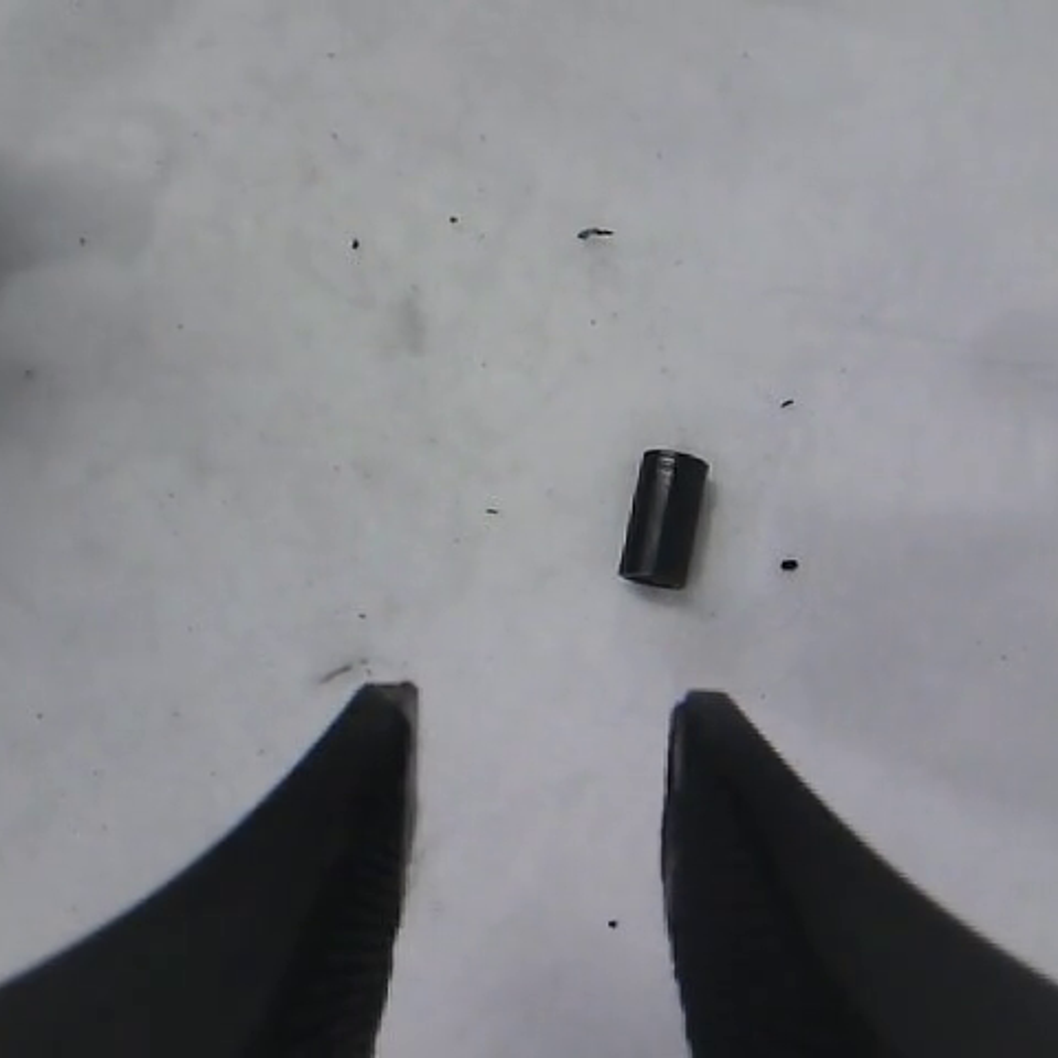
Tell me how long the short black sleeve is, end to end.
3.5 centimeters
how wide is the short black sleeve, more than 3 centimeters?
no
